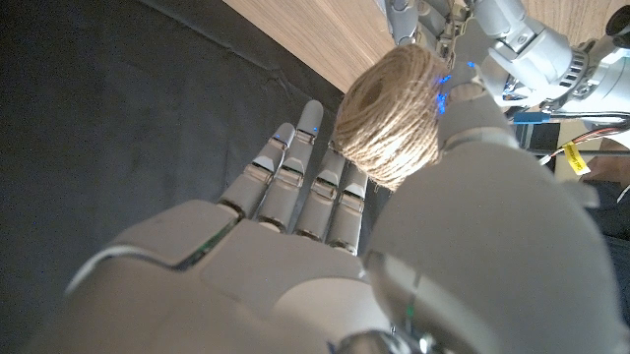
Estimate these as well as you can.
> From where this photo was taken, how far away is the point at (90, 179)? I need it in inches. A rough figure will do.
13 inches, roughly.
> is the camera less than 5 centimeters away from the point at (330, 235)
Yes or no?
no
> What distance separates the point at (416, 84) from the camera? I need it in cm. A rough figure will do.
10 centimeters, roughly.
